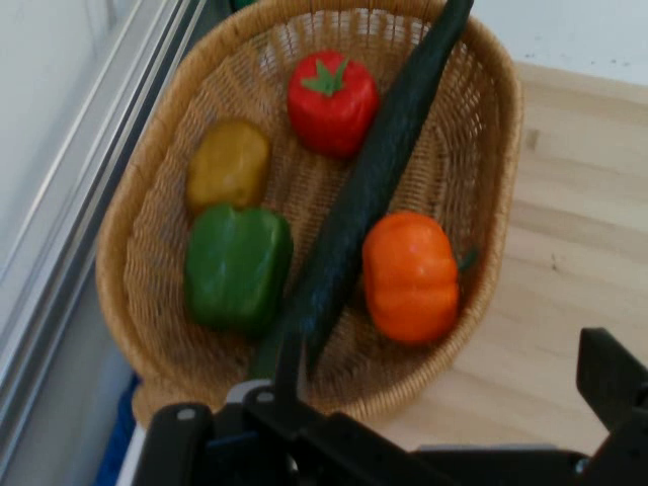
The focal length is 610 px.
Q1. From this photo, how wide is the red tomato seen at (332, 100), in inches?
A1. 2.7 inches

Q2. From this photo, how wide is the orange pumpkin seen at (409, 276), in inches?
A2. 2.4 inches

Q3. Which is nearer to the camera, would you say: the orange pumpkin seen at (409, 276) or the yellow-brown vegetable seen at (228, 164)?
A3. The orange pumpkin

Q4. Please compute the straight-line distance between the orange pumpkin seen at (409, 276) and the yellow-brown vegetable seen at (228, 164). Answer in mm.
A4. 167 millimetres

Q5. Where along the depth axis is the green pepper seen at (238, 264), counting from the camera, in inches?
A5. 15.8 inches

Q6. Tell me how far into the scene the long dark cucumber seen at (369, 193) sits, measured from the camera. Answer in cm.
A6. 42.8 centimetres

